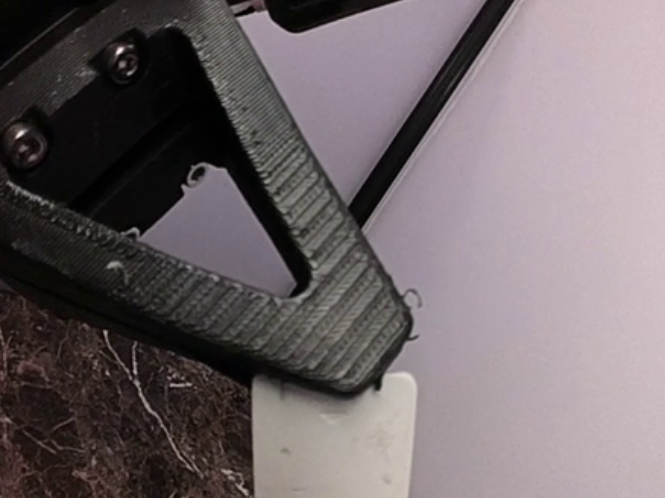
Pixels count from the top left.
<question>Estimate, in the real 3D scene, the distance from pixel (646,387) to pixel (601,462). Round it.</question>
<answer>10 cm</answer>
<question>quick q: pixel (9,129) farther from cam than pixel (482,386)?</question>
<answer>No</answer>
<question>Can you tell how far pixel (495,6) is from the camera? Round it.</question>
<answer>82 cm</answer>
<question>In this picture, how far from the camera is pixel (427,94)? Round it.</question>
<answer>87 cm</answer>
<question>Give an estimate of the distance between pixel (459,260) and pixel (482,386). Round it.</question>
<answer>19 cm</answer>
